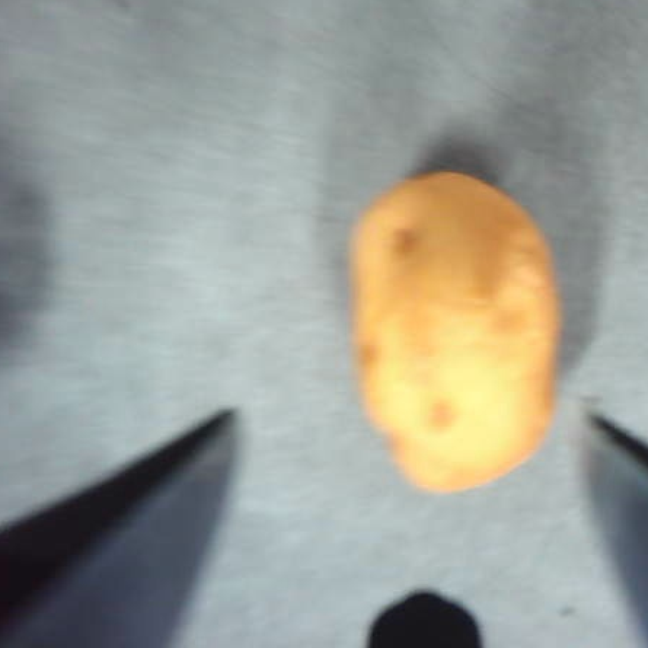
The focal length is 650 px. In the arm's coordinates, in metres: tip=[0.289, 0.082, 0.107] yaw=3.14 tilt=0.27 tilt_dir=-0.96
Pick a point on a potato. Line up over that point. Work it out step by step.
Potato: pixel (455, 329)
Going straight down, the gripper lands at: (437, 373)
Gap right in the image ≈ 0.004 m
Gap up in the image ≈ 0.011 m
Image right, in the arm's axes = (cos(yaw), sin(yaw)) = (cos(3.14), sin(3.14)) = (-1.000, 0.002)
Image up, in the arm's axes = (-sin(yaw), cos(yaw)) = (-0.002, -1.000)
Move = gap right · image right + gap up · image up = 0.004 · (-1.000, 0.002) + 0.011 · (-0.002, -1.000) = (-0.004, -0.011) m
New position = tip + move = (0.289, 0.082) + (-0.004, -0.011) = (0.285, 0.071) m
Distance to move = √((-0.004)² + (-0.011)²) = 0.012 m
Lined up to begin with (within 0.02 m)? 0.012 < 0.02, so yes
